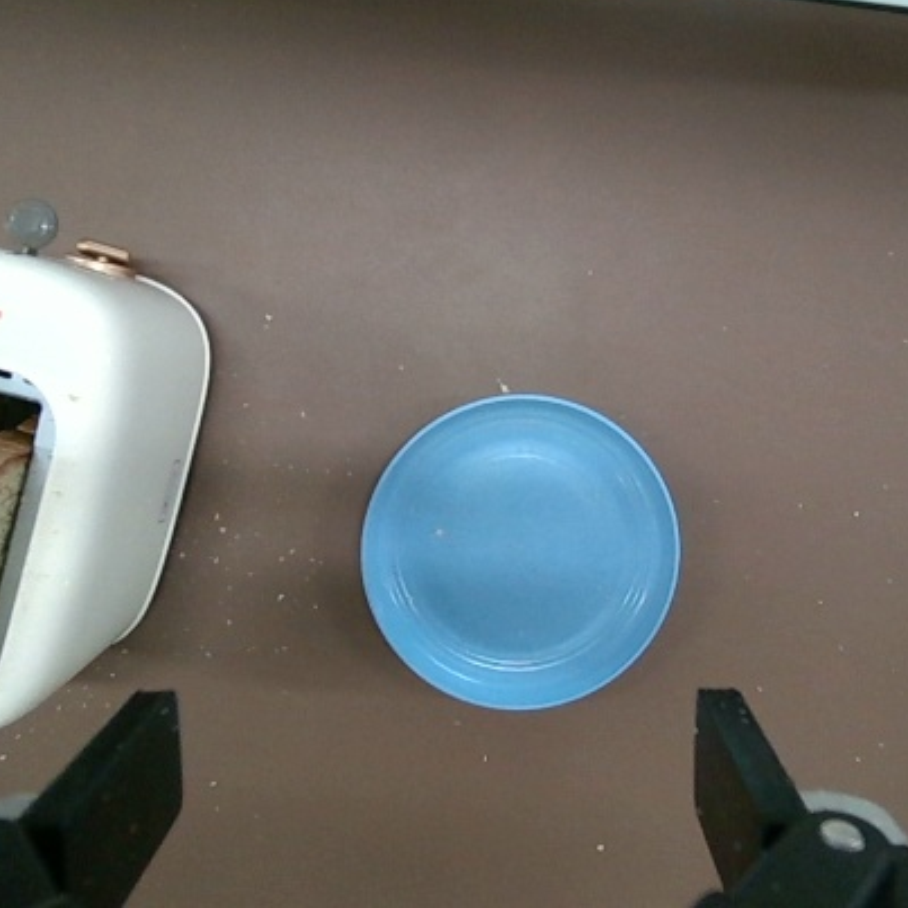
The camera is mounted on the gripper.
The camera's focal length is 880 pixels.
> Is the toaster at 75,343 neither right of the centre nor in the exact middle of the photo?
yes
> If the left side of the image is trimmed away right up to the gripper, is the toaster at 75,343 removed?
yes
